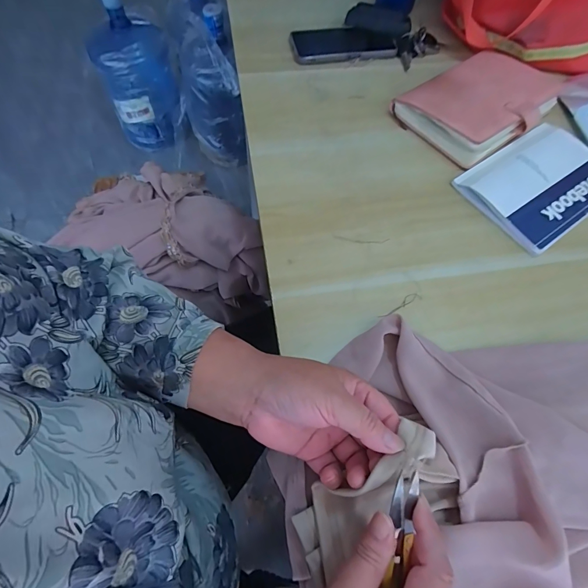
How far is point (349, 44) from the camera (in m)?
0.570
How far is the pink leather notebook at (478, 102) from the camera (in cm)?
50.9
